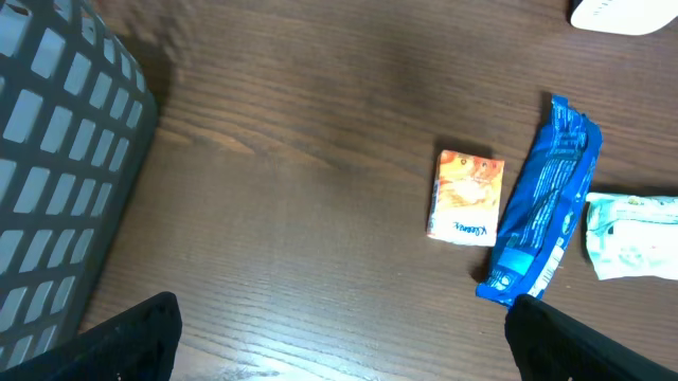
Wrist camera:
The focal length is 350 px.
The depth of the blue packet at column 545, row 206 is 28.5 cm.
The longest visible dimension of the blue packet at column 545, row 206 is 17.9 cm.
